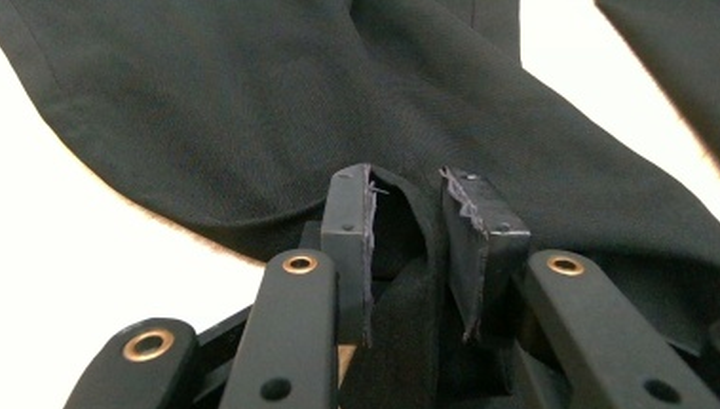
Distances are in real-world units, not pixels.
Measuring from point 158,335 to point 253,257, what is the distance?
0.288ft

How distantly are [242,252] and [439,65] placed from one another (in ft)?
0.384

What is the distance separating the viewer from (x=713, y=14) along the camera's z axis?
0.729 ft

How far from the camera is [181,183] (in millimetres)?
155

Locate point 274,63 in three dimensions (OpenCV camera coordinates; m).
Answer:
(-0.038, -0.062, 0.180)

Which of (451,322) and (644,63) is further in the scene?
(644,63)

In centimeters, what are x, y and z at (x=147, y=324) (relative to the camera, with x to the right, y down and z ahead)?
(-3.3, 1.8, 6.4)

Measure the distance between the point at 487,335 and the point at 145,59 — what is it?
17.2 centimetres

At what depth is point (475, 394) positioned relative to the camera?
4.02 inches

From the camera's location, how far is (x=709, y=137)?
20.7 cm

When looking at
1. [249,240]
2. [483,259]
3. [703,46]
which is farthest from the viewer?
[703,46]

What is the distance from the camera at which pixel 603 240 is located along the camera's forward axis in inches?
5.84

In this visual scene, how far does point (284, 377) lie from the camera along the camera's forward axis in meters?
0.052

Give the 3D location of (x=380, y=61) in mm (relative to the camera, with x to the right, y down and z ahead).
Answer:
(10, -67, 191)

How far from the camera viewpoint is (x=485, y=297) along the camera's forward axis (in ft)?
0.268

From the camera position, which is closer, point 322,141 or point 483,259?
point 483,259

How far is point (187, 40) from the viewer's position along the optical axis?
0.181 metres

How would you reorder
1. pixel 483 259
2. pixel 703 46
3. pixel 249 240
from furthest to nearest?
1. pixel 703 46
2. pixel 249 240
3. pixel 483 259

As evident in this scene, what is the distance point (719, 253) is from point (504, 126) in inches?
3.50

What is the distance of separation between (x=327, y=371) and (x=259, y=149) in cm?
12.6

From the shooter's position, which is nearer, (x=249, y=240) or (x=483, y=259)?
(x=483, y=259)

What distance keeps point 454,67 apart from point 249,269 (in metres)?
0.122

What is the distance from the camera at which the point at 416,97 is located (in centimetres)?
18.2
